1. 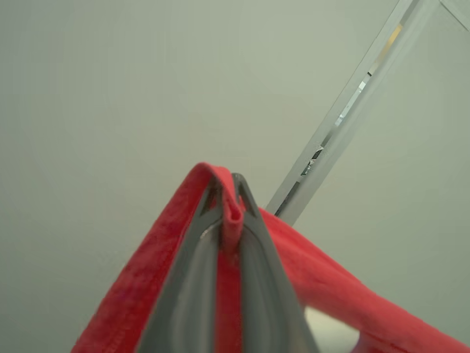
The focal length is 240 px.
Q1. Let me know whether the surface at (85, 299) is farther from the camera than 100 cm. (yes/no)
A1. no

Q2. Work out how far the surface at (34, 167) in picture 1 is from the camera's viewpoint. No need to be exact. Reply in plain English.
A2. Looks like 41 cm.

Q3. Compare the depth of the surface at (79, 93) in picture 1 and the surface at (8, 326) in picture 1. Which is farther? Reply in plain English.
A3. The surface at (8, 326) in picture 1 sits farther back.

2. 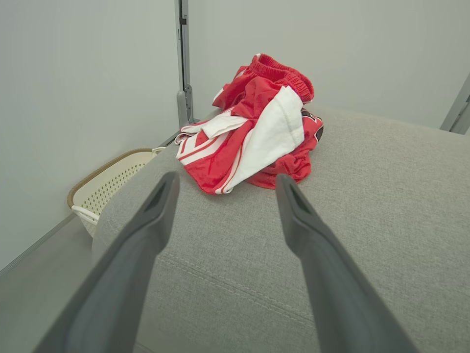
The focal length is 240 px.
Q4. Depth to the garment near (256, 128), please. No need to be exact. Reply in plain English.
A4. 28 cm or so.

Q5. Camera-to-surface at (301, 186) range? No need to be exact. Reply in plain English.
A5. Estimated at 31 cm.

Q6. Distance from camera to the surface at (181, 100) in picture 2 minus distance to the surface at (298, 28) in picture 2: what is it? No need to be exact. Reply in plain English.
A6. by 15 cm

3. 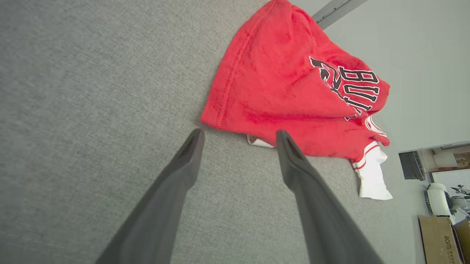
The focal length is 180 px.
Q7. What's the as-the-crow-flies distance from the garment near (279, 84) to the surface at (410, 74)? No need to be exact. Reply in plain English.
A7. It's about 92 cm.

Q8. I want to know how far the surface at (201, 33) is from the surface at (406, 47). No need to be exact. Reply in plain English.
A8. It comes to 90 cm.

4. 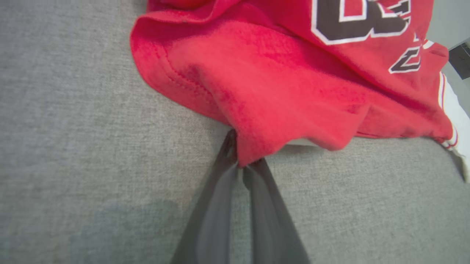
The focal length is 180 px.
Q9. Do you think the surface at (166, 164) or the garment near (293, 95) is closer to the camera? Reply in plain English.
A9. The nearer one is the surface at (166, 164).

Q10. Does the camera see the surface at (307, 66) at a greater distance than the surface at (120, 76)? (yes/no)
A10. yes

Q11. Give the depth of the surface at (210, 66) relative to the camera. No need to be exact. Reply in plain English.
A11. 8 cm or so.

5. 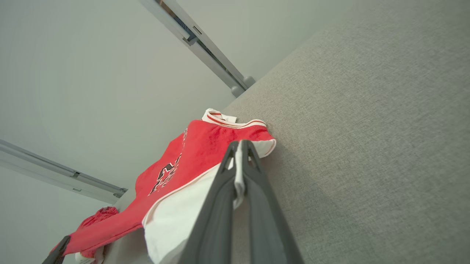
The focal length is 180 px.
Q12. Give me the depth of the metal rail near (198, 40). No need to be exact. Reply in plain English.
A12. It's about 66 cm away.

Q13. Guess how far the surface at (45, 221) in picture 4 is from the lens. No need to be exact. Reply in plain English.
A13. Roughly 6 cm.

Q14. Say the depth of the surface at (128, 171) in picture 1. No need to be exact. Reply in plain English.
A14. The depth is 45 cm.

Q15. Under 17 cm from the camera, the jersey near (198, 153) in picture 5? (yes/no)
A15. no

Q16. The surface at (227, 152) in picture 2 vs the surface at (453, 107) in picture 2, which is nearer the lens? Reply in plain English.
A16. The surface at (227, 152) in picture 2 is closer.

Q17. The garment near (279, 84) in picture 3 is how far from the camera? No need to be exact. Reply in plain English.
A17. Around 21 cm.

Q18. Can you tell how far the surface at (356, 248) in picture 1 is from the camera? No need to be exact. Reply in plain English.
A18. I'd say 63 cm.

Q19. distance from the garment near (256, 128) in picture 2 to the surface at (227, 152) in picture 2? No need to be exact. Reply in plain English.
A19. Around 6 cm, point to point.

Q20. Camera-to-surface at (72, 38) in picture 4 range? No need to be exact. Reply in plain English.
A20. Looks like 9 cm.

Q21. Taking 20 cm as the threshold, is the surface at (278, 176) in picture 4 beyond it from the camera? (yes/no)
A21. no

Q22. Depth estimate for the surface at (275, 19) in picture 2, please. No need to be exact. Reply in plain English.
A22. Looks like 81 cm.

